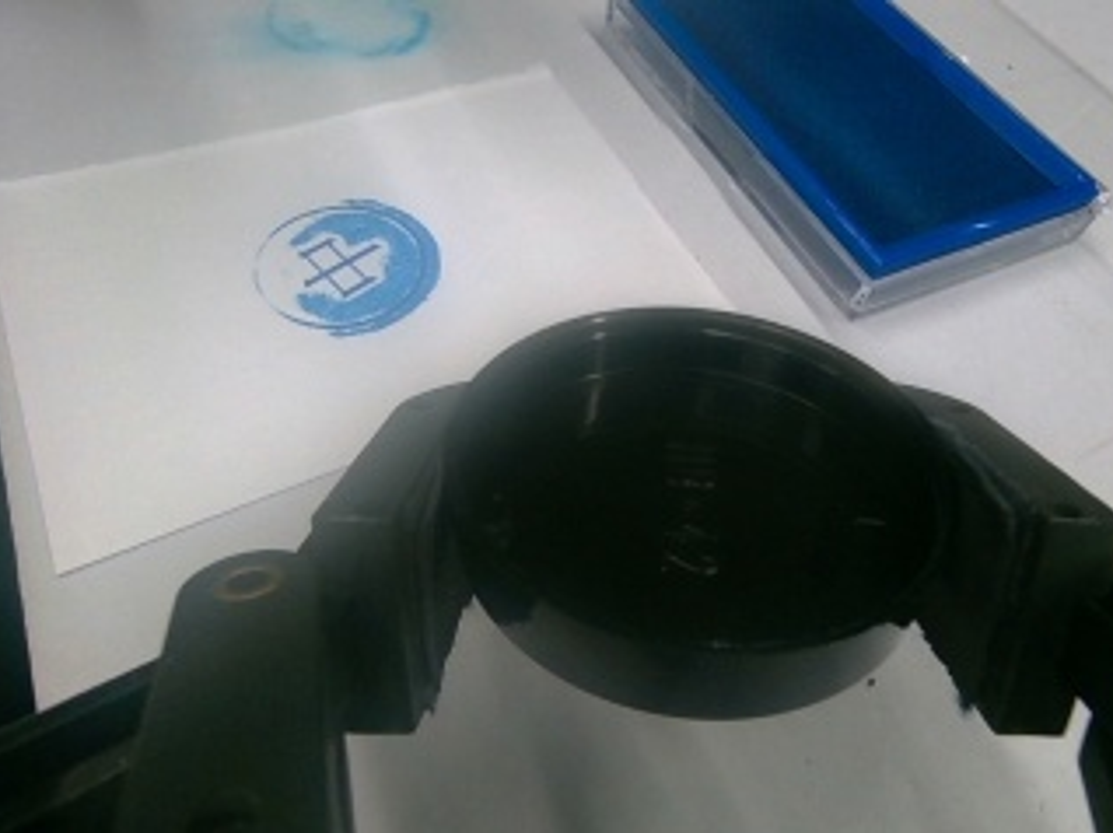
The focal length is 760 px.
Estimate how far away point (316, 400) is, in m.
0.16
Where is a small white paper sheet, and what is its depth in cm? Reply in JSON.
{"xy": [204, 393], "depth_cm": 15.8}
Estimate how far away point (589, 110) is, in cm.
22.5
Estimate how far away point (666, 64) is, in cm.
22.6
